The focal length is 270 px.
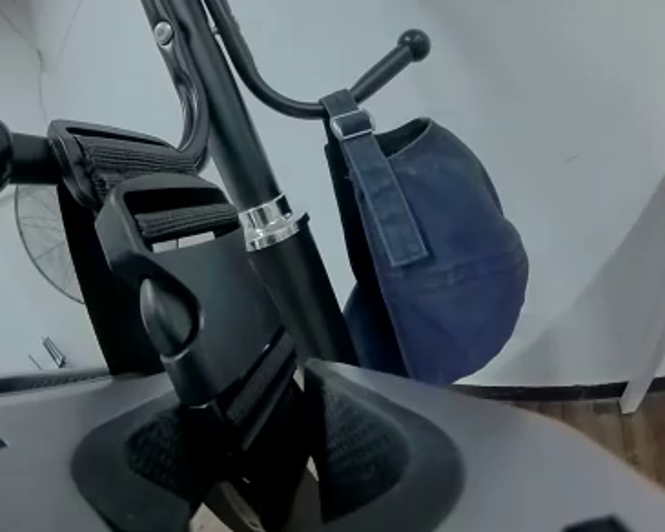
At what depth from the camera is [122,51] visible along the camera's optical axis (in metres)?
0.734

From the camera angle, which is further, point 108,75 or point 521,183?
point 108,75

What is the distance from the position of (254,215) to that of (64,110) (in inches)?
80.86

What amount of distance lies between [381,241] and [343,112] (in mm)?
79

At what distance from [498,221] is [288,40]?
698 mm

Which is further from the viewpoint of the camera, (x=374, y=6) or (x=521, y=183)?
(x=521, y=183)

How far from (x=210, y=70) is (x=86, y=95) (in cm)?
165.6

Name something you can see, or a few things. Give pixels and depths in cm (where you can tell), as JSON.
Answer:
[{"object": "blue denim bag", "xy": [434, 237], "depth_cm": 15.3}, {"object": "buckle", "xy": [199, 303]}]

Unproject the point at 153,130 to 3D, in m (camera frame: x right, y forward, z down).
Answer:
(-0.728, 0.897, -0.560)

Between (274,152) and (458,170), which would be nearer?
(458,170)

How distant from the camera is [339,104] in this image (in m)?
0.151

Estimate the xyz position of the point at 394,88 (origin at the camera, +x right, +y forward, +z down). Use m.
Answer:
(0.158, 0.562, -0.396)

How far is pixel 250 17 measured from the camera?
542 mm

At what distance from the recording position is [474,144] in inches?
22.70

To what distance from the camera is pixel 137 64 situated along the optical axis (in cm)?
75.0

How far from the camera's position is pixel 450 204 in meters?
0.154

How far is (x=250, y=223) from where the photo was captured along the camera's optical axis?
0.550ft

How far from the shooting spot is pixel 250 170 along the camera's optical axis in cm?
15.9
